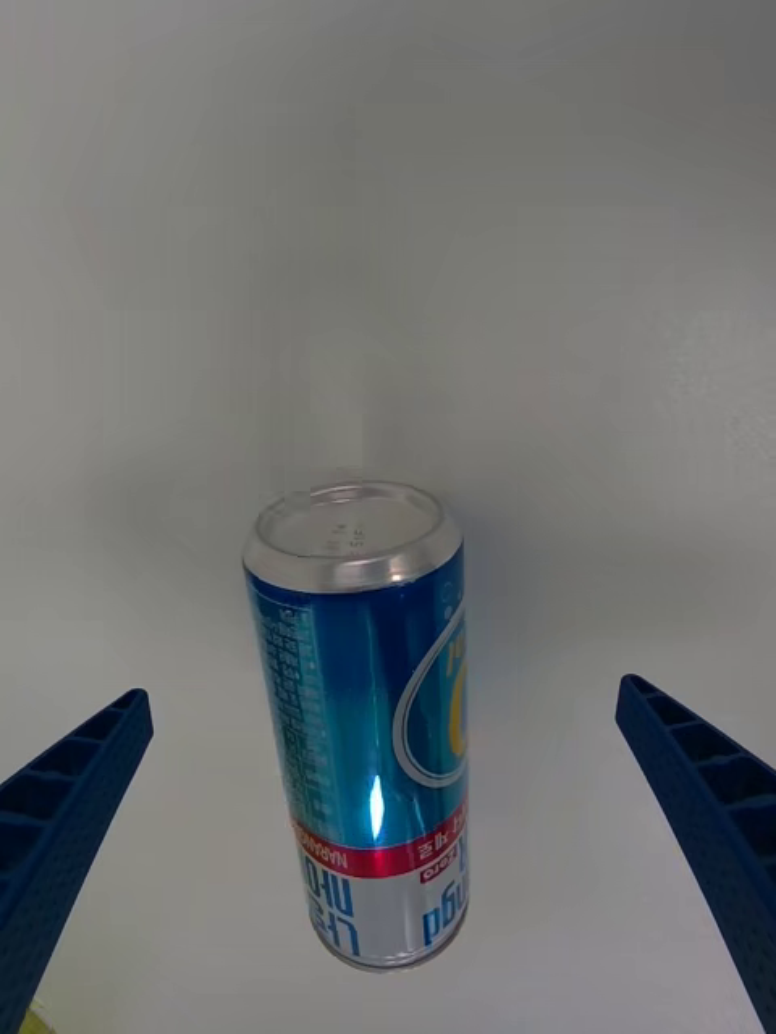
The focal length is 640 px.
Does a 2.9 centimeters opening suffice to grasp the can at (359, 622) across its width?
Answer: no
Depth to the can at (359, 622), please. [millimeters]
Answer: 133 millimeters
